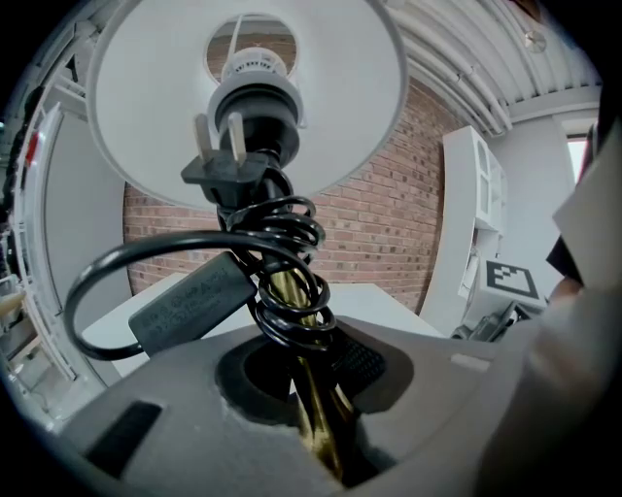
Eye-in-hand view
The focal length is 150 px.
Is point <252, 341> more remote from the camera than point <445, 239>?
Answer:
no
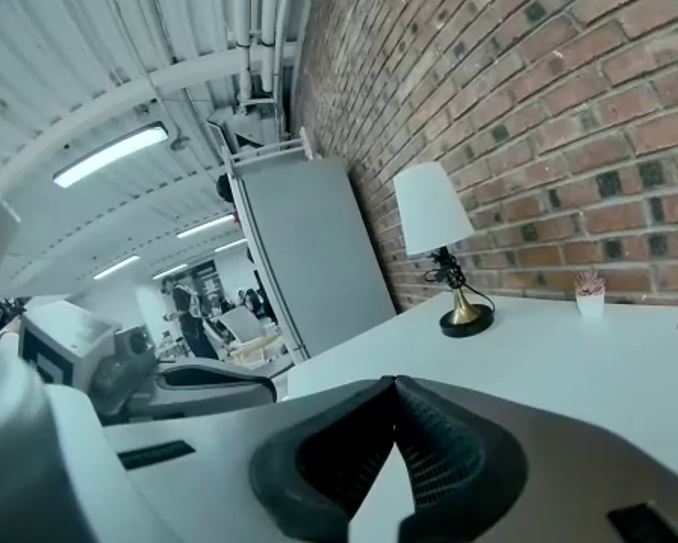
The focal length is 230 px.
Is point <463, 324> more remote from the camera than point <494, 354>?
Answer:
yes
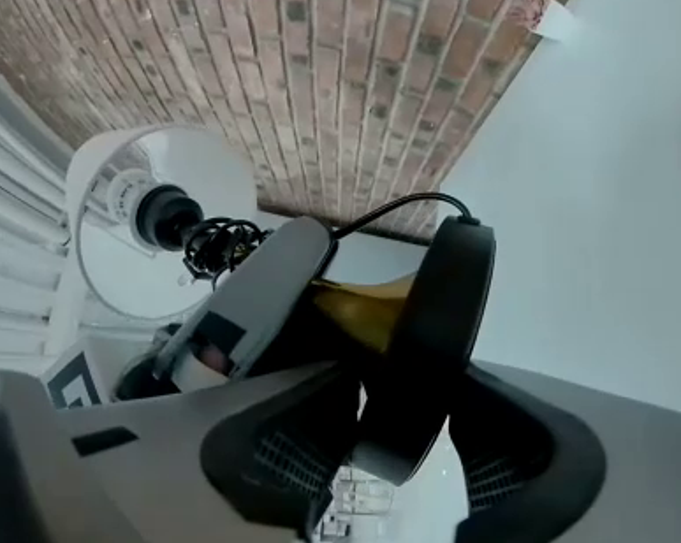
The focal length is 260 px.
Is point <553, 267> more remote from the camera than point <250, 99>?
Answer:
no
